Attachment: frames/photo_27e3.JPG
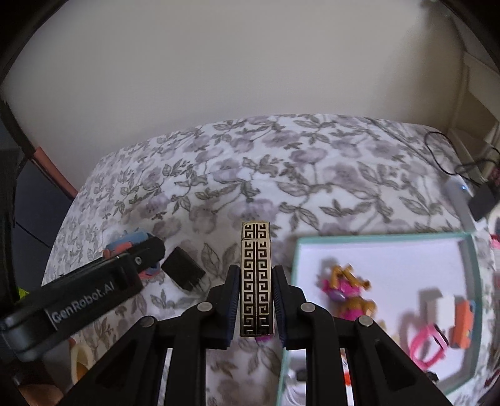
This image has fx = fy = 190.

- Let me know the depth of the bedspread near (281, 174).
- 0.32 m.
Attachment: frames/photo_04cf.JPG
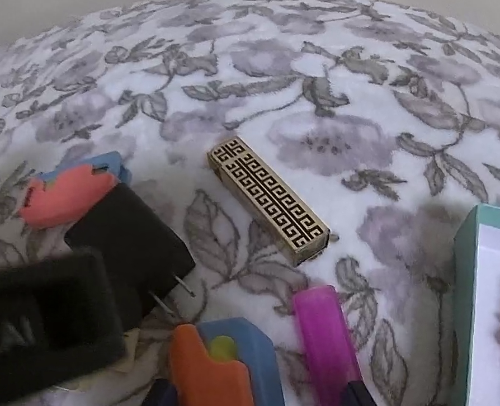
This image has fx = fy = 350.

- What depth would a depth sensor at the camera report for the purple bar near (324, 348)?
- 0.13 m.
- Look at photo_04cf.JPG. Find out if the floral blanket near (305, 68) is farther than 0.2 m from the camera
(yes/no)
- Yes.
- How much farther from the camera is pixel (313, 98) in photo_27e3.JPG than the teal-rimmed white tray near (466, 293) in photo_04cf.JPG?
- 0.26 m.
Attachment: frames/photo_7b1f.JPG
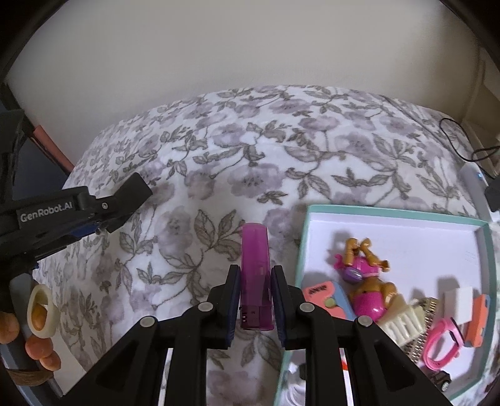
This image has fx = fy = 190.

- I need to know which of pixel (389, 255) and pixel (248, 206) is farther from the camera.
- Pixel (248, 206).
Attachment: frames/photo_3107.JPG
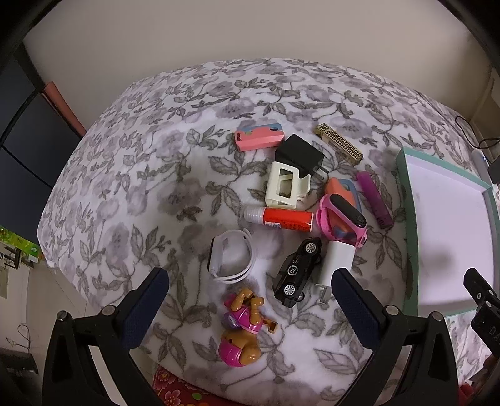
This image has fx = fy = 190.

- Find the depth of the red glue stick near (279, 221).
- 0.20 m.
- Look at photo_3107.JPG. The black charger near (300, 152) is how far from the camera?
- 0.22 m.
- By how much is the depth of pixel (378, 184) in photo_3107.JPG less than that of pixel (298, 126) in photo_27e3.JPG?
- 0.17 m.
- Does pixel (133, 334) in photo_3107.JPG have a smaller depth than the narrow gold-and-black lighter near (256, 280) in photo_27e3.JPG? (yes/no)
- Yes.
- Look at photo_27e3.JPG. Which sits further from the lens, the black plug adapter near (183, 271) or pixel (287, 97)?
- Pixel (287, 97).
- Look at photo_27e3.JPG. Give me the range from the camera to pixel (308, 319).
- 0.07 m.
